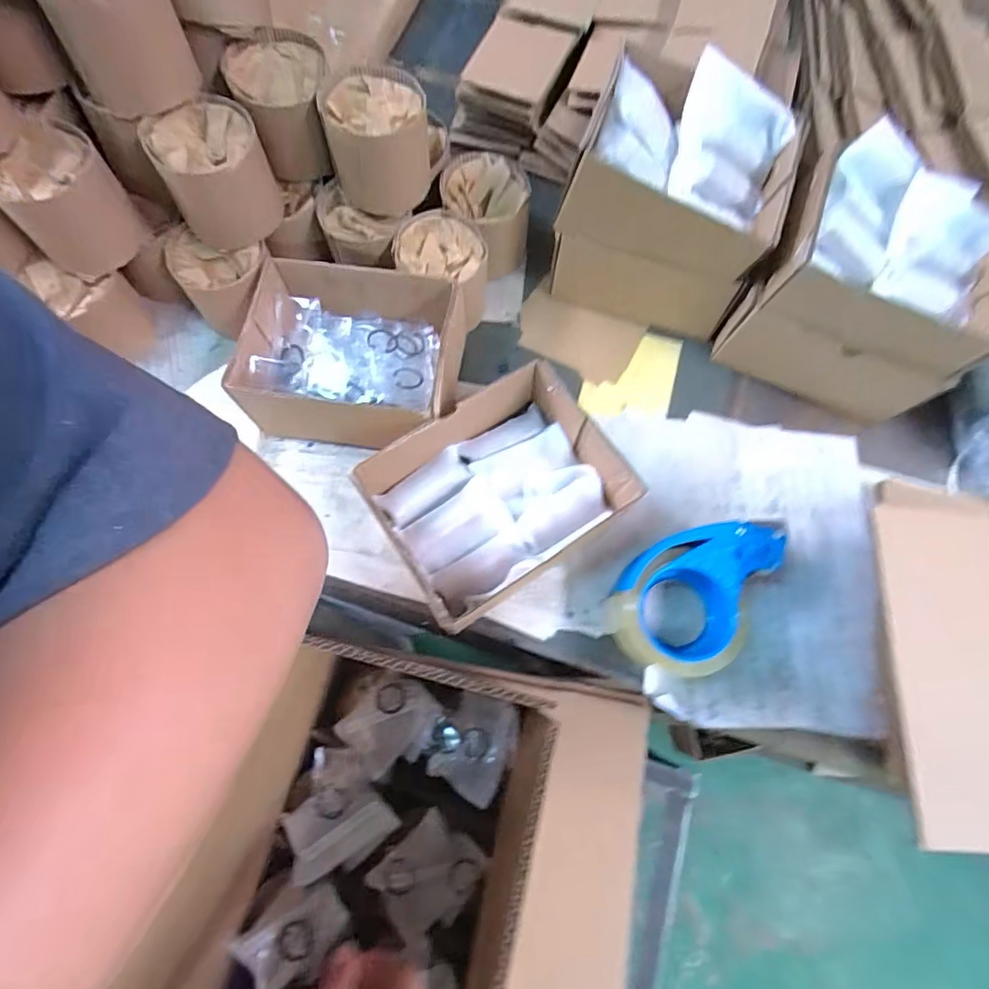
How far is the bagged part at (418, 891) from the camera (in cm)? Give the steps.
Edge pixels: (470, 837), (389, 924)
True size ≈ 11.4 cm
Size in the image = √((470 - 389)² + (924 - 837)²) = 119 px
Focal length ≈ 540 px
Distance = focal length × true size / size in the image = 540 × 11.4 / 119 = 51.7 cm
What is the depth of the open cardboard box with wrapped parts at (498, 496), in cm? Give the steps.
Edge pixels: (397, 555), (596, 423)
True size ≈ 21.5 cm
Size in the image = √((596 - 397)² + (555 - 423)²) = 239 px
Distance = focal length × true size / size in the image = 540 × 21.5 / 239 = 48.6 cm
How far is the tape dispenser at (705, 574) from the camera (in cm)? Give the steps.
Edge pixels: (624, 569), (779, 568)
True size ≈ 13.7 cm
Size in the image = √((779 - 624)² + (569 - 568)²) = 155 px
Distance = focal length × true size / size in the image = 540 × 13.7 / 155 = 47.7 cm
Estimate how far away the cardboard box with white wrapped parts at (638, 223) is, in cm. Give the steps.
Edge pixels: (694, 71), (607, 314)
True size ≈ 25.5 cm
Size in the image = √((694 - 607)² + (314 - 71)²) = 258 px
Distance = focal length × true size / size in the image = 540 × 25.5 / 258 = 53.4 cm
